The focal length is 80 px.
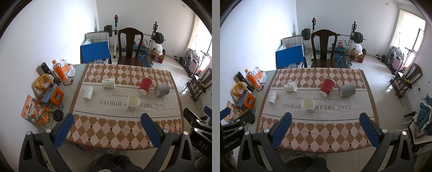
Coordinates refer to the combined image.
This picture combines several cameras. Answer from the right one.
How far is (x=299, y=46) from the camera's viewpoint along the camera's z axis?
1131 millimetres

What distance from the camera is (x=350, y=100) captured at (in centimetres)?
56.6

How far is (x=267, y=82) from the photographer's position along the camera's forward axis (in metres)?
0.636

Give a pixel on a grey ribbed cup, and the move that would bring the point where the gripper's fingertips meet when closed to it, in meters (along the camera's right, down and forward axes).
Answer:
(346, 90), offset (0.141, -0.034, 0.396)

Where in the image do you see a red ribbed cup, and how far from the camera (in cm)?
(326, 87), 54.4 cm

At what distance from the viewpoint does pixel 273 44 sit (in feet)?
2.979

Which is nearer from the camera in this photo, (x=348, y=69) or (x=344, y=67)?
(x=348, y=69)

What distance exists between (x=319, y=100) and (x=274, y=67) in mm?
1000

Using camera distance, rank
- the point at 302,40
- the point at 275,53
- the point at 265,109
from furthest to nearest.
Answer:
the point at 302,40 > the point at 275,53 > the point at 265,109

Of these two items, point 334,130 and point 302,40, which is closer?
point 334,130

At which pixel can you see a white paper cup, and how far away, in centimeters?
(308, 105), 49.6 centimeters

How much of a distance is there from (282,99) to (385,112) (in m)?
1.634

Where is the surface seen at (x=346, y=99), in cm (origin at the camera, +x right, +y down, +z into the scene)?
(14.9, 7.2, 56.6)

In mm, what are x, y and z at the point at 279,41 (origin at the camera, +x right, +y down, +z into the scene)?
(-785, -826, 1045)

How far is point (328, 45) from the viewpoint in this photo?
2040mm

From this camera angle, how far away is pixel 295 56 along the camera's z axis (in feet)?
3.824

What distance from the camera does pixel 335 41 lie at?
114.5 cm

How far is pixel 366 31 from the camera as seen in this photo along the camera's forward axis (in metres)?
1.665

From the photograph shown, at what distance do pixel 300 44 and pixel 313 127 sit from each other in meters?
1.284

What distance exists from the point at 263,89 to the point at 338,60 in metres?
1.596
